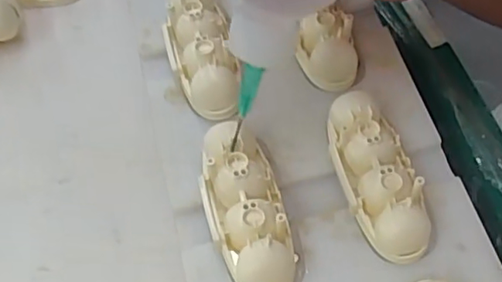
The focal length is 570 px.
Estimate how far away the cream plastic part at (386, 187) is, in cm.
19.3
